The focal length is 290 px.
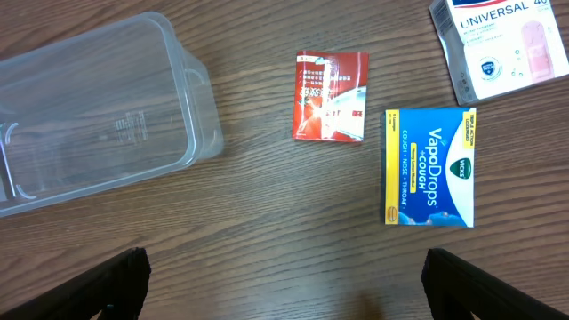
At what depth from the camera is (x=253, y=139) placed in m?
0.327

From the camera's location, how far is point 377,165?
30.7 centimetres

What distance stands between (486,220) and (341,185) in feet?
0.492

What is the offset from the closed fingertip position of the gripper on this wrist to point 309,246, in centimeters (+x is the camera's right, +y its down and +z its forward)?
(3.1, 6.3, 22.6)

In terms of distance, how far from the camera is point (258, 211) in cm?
32.9

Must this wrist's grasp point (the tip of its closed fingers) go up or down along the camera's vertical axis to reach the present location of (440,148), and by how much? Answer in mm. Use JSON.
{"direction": "up", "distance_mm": 44}

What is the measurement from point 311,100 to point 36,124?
1.178 ft

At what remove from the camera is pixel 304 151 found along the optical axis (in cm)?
31.9

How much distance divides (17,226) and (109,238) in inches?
5.39

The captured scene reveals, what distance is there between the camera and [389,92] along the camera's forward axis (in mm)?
303

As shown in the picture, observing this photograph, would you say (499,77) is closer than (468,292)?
No

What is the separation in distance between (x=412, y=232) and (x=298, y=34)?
0.809ft

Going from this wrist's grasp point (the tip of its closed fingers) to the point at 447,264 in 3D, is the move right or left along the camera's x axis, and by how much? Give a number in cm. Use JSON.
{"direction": "right", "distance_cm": 4.7}

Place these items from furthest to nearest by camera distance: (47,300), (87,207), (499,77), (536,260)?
(87,207) > (536,260) > (499,77) > (47,300)

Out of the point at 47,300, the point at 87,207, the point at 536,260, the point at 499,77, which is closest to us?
the point at 47,300

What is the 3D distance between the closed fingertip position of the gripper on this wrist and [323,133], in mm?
202

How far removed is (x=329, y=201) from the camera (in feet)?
1.037

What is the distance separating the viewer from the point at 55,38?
1.192 ft

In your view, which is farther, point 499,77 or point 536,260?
point 536,260

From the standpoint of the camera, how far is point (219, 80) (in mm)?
332

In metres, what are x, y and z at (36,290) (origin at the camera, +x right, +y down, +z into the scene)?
(-0.323, 0.173, 0.377)

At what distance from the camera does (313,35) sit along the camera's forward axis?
0.314m

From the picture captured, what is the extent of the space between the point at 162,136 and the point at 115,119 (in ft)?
0.218

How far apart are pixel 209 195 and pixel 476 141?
0.959 ft

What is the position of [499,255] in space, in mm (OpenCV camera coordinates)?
(222, 99, 291)

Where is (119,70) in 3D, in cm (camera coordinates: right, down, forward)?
(-19.7, -10.7, 34.7)

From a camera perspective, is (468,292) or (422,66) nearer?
(468,292)
